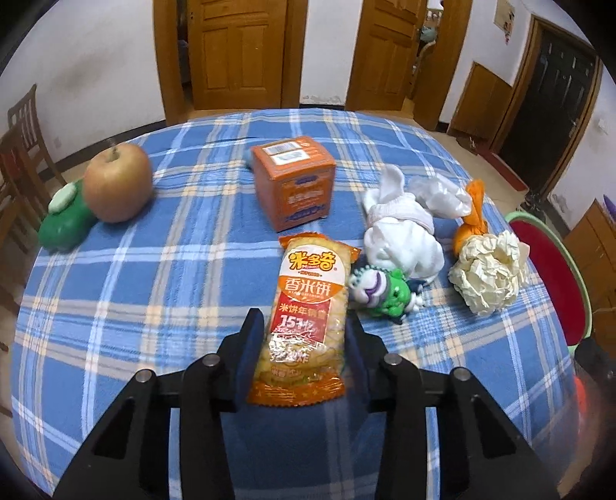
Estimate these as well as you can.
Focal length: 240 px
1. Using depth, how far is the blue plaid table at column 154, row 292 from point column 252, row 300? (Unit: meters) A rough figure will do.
About 0.07m.
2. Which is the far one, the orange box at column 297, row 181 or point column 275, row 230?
Point column 275, row 230 is more distant.
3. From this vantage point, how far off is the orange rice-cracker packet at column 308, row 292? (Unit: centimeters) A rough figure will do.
It's roughly 12cm from the lens.
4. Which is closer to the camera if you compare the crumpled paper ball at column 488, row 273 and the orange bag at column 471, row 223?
It looks like the crumpled paper ball is nearer.
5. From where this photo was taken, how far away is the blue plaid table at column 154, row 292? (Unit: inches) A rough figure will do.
The camera is 5in from the blue plaid table at column 154, row 292.
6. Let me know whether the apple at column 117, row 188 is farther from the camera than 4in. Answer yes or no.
yes
